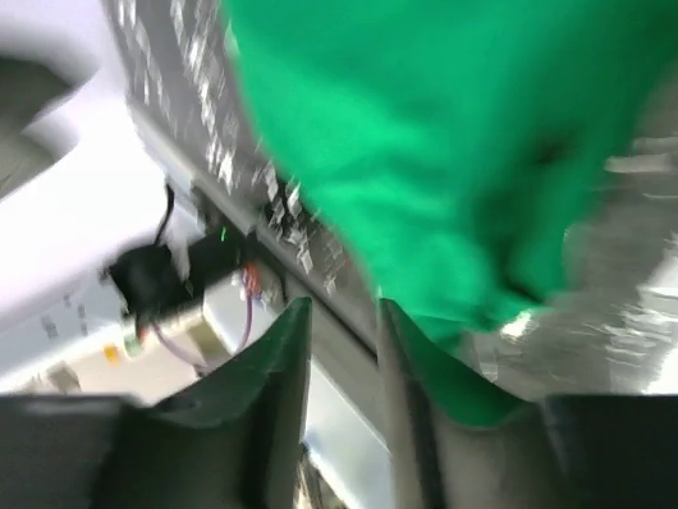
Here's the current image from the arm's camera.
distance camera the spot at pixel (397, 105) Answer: 204 millimetres.
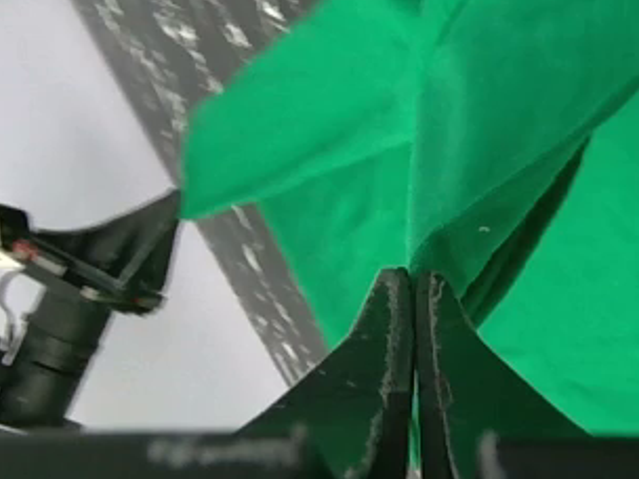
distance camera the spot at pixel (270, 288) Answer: 796 millimetres.
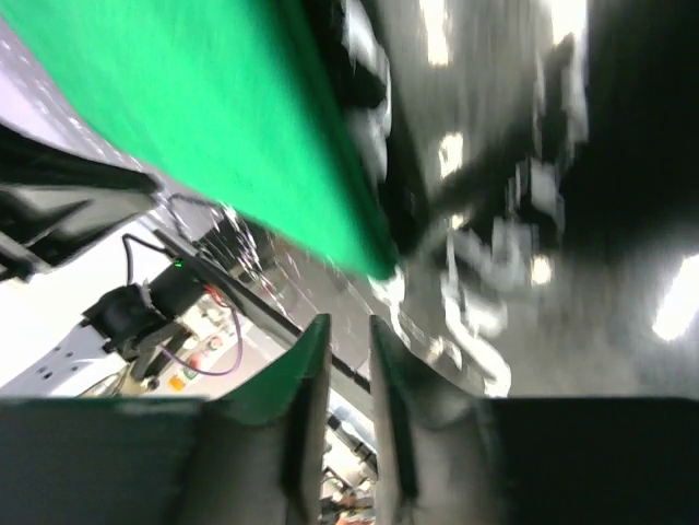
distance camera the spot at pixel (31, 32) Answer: 206 millimetres.
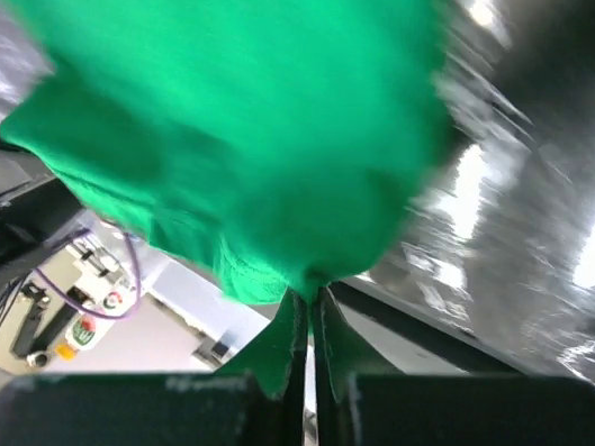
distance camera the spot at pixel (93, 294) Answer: 1384 millimetres.
